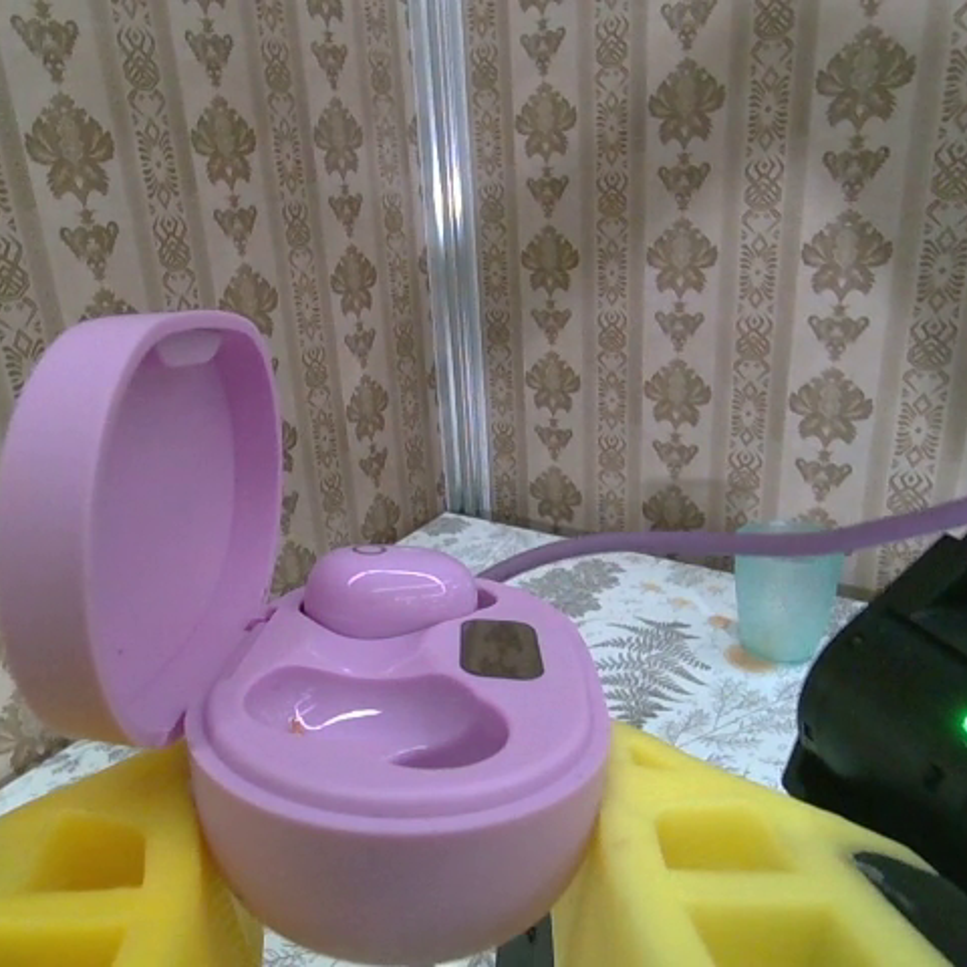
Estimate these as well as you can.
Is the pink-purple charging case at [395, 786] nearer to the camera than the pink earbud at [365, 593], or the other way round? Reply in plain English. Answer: The pink-purple charging case is nearer the lens.
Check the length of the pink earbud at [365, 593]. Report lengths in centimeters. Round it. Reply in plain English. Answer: I'd put the pink earbud at [365, 593] at 2 cm.
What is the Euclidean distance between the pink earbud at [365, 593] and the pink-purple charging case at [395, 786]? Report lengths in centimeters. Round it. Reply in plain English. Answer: Looks like 3 cm.
